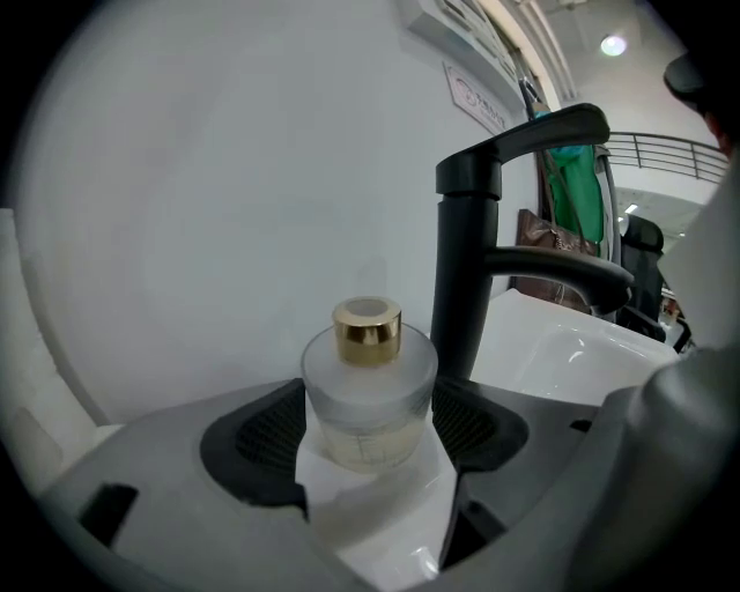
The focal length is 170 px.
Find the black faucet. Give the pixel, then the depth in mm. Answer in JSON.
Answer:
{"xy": [470, 267], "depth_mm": 87}

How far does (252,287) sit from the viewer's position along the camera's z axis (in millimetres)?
134

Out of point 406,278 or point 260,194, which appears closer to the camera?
point 260,194

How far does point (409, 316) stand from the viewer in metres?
0.234

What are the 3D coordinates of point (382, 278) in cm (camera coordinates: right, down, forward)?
(1.4, -1.9, 19.7)

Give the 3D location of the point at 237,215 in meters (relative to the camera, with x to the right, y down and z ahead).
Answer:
(-0.107, -0.064, 0.114)

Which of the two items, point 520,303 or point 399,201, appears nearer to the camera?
point 399,201

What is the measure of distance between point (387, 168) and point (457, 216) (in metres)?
0.130

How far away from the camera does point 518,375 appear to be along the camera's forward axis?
164 millimetres

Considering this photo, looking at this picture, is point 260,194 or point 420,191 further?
point 420,191

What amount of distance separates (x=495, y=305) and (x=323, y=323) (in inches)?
12.45

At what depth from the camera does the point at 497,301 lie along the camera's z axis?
31.1cm

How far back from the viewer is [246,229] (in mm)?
121

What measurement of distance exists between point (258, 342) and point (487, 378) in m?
0.248

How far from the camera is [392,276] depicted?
0.669ft

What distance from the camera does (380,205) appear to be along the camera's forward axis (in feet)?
0.571

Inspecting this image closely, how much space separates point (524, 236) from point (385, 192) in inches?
16.20

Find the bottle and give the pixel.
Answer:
[368, 393]

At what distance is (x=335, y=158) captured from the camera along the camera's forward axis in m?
0.140
